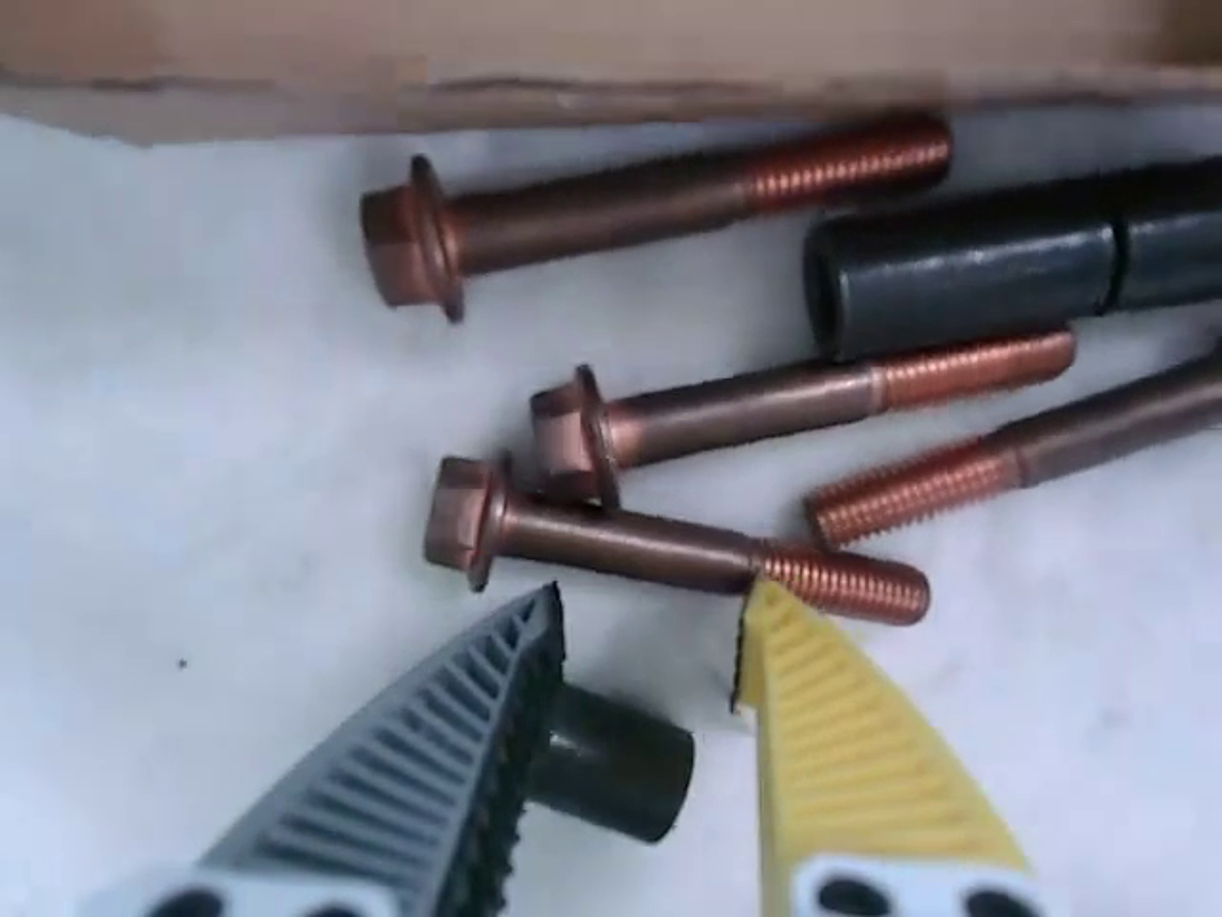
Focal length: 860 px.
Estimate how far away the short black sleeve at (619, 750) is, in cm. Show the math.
Real size ≈ 1.9 cm
Edges: (594, 825), (635, 706)
Size in pixels = √((635 − 594)² + (825 − 706)²) = 126 px
Distance from the camera = focal length × real size / size in pixels = 860 × 1.9 / 126 = 13.0 cm
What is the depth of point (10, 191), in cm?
12.3
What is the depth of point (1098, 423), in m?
0.134
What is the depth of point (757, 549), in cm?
13.6
